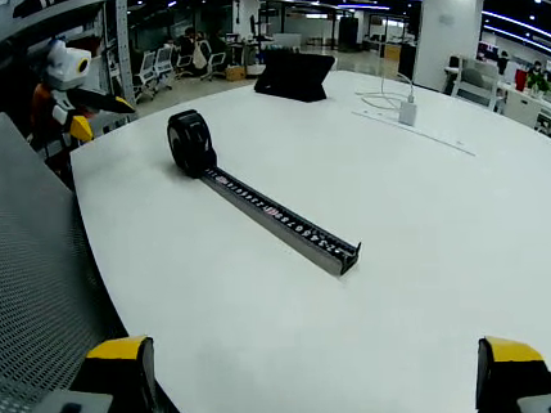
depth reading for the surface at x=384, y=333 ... 7 inches
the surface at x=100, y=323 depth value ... 8 inches
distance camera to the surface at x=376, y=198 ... 13 inches
